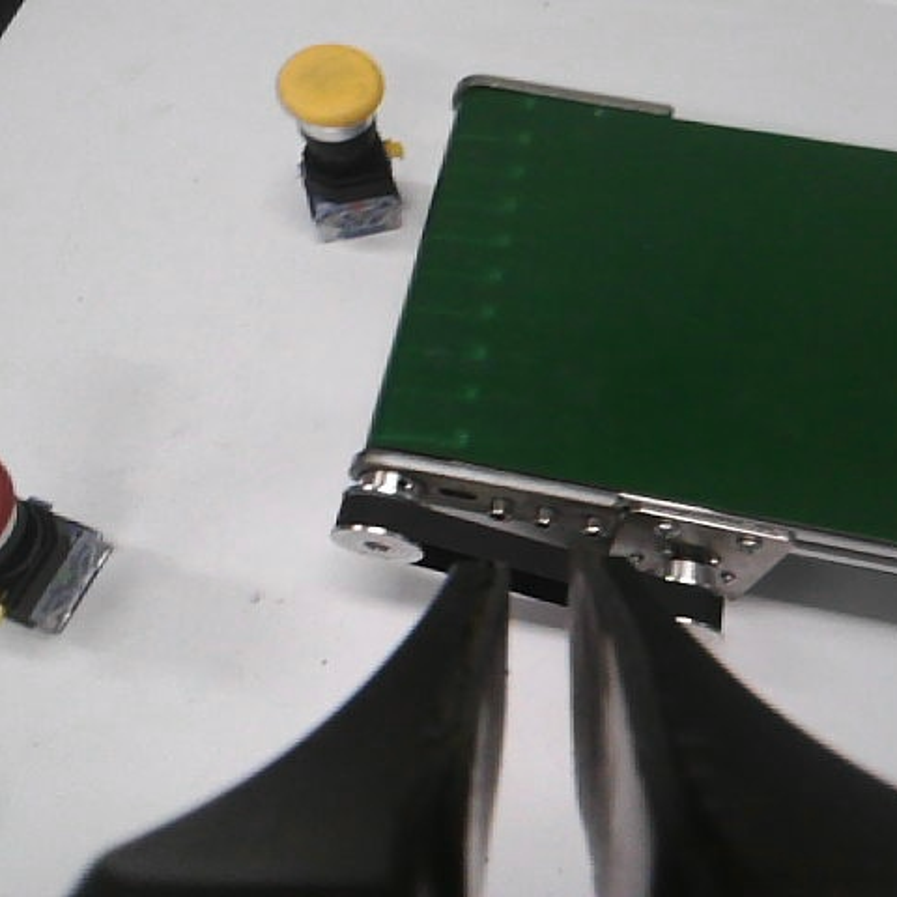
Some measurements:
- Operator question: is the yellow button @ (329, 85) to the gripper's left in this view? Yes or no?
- yes
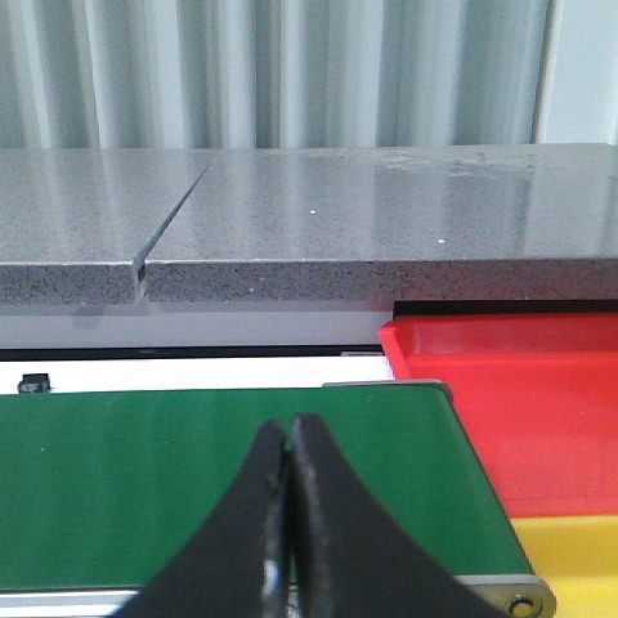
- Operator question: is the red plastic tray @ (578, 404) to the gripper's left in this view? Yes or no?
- no
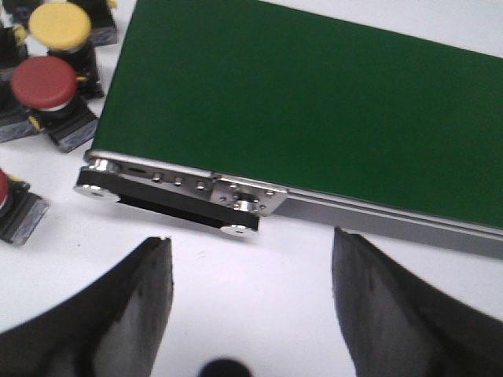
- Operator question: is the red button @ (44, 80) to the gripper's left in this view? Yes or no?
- yes
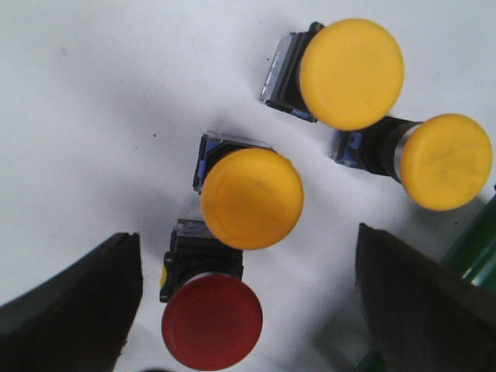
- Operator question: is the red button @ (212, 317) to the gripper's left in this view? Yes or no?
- yes
